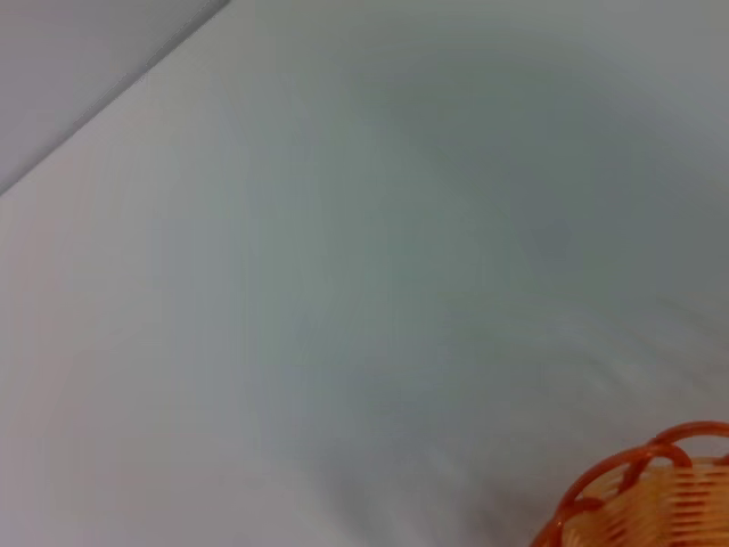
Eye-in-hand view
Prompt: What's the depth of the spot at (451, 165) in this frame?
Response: 26.9 cm.

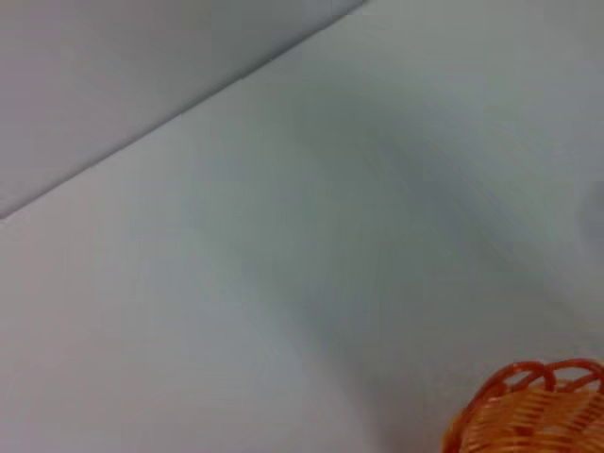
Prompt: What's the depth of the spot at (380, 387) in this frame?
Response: 28.9 cm.

